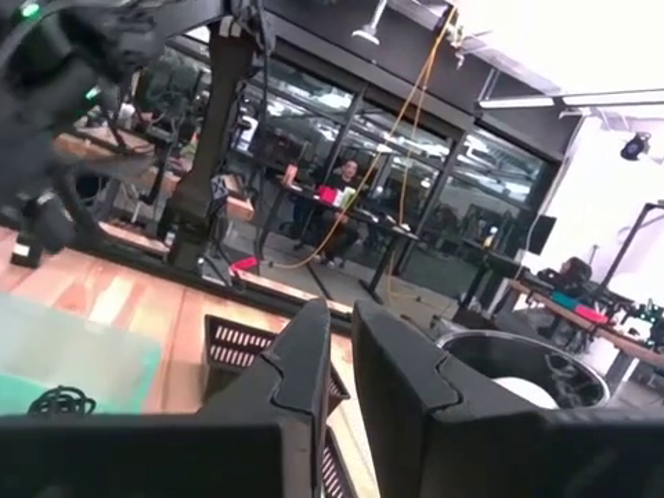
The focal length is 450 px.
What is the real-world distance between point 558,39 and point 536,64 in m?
0.498

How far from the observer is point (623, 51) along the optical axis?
123.00 inches

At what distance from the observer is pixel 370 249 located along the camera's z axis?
414.7 cm

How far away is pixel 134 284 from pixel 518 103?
170.78 inches

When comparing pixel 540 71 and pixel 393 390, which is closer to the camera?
pixel 393 390

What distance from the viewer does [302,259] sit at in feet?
12.952

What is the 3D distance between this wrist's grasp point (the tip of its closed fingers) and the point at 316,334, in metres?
0.026

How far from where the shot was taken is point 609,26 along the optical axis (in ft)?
9.766

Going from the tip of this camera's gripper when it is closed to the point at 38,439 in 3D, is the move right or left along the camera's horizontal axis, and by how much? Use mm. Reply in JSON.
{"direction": "left", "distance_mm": 27}

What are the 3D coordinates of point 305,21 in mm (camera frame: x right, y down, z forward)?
(-237, -1972, 3885)

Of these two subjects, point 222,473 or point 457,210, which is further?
point 457,210

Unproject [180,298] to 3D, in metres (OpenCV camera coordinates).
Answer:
(-0.223, 0.072, 0.652)

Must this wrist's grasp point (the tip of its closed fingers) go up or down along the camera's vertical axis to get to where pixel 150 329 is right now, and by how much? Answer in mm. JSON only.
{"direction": "down", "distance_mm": 79}

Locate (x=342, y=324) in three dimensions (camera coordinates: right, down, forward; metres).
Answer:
(0.017, 0.134, 0.808)

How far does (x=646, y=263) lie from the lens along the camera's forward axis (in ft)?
11.437

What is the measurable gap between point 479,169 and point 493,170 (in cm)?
13.8

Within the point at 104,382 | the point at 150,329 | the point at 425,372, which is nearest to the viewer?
the point at 425,372

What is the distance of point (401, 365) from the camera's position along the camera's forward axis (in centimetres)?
7.4

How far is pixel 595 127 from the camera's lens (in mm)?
4206

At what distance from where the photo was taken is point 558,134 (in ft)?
14.380

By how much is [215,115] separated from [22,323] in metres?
0.375

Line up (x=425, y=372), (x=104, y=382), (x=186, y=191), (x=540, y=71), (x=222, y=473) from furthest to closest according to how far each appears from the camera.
(x=540, y=71) > (x=186, y=191) > (x=104, y=382) > (x=425, y=372) > (x=222, y=473)

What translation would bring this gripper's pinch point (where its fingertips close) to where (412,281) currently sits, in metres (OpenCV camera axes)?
(0.780, 0.300, 4.364)

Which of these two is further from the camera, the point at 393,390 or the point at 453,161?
the point at 453,161

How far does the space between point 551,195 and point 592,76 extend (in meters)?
1.109

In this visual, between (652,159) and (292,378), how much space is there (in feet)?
15.152

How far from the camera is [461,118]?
425.3 cm
